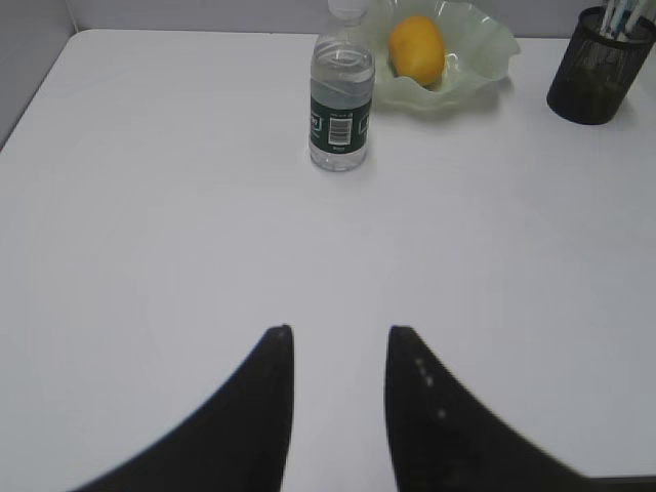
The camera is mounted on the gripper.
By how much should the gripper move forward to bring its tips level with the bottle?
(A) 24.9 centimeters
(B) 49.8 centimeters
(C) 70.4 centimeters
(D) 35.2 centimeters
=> (D) 35.2 centimeters
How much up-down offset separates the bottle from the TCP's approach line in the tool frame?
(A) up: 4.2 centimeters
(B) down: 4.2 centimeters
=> (A) up: 4.2 centimeters
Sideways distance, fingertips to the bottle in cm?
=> right: 0.8 centimeters
